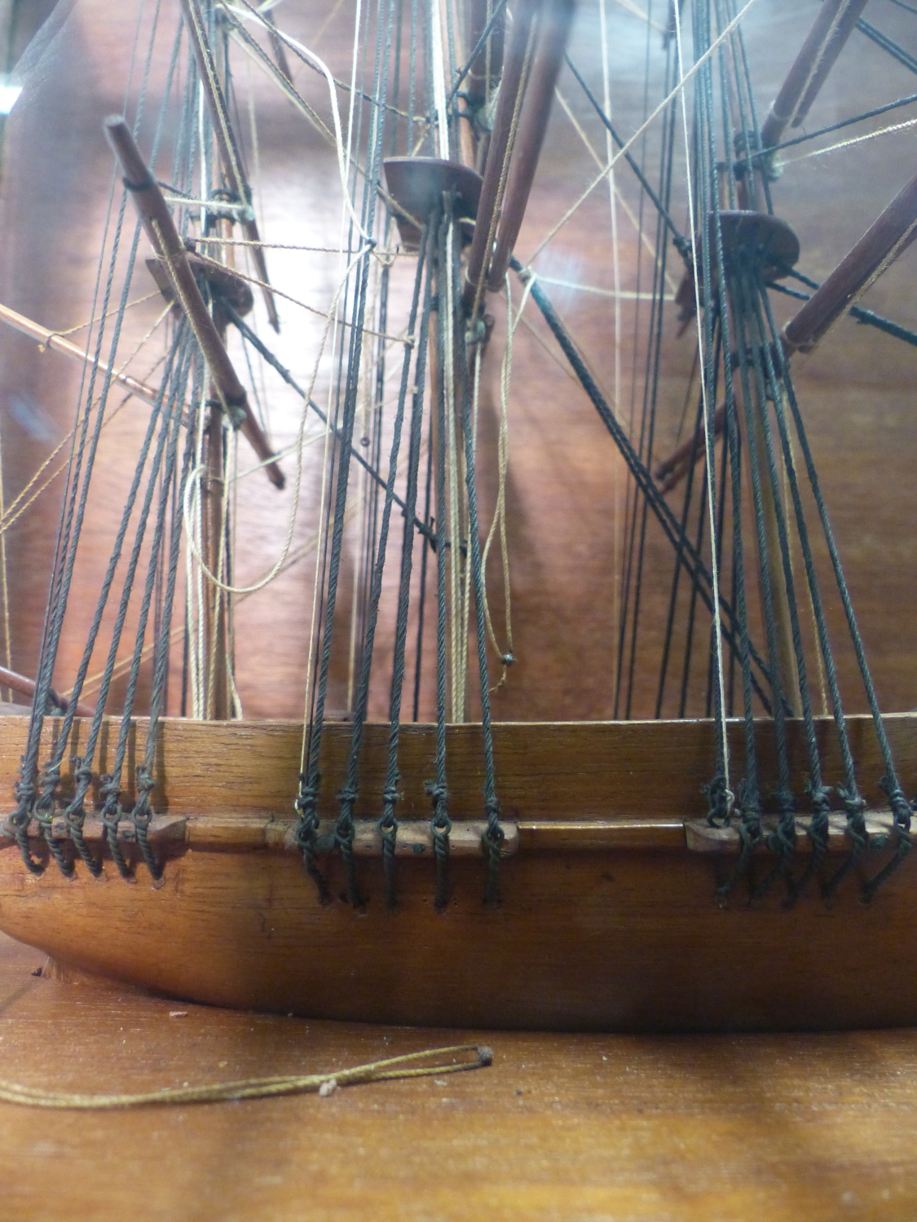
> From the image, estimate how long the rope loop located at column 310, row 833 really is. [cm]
3.0
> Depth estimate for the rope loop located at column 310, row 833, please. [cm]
16.9
